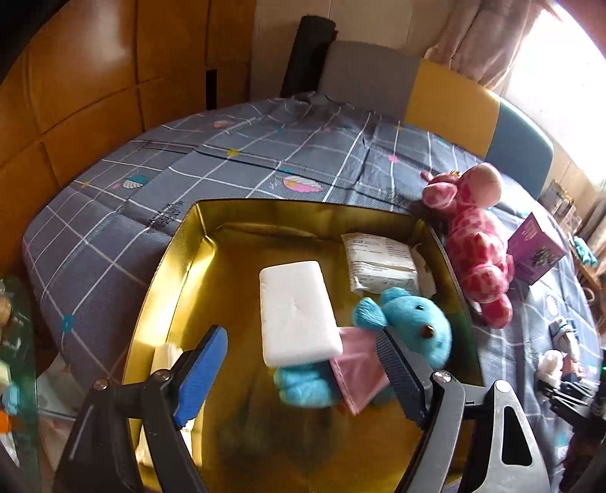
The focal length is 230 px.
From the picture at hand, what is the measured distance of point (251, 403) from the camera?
16.5 centimetres

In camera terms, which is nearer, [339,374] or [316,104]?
[339,374]

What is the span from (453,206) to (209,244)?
33.9 cm

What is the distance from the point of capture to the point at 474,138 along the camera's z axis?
63.8 cm

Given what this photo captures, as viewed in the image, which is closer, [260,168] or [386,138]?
[260,168]

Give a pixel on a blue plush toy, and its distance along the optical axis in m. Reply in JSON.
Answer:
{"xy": [413, 328], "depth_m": 0.146}

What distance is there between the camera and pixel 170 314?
0.640ft

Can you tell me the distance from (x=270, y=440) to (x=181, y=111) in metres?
1.084

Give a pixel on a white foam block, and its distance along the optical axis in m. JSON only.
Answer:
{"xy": [297, 311], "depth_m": 0.182}

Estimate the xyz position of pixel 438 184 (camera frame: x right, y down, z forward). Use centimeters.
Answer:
(16.9, -9.9, 23.9)

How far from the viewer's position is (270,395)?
172 millimetres

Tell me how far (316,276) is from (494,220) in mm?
258

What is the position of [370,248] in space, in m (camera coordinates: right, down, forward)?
(0.076, -0.018, 0.246)

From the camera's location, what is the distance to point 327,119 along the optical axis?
60.5 cm

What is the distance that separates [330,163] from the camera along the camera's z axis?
0.416 m

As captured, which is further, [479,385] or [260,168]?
[260,168]

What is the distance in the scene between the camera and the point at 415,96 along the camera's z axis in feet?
2.131

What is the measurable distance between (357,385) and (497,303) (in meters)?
0.205

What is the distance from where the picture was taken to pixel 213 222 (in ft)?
0.869

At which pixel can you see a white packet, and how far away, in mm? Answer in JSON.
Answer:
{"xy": [381, 267], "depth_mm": 228}

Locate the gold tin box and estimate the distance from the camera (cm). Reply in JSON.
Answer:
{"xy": [178, 262], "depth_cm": 21.3}

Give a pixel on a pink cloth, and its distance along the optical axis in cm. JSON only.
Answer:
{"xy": [360, 370], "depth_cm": 15.6}
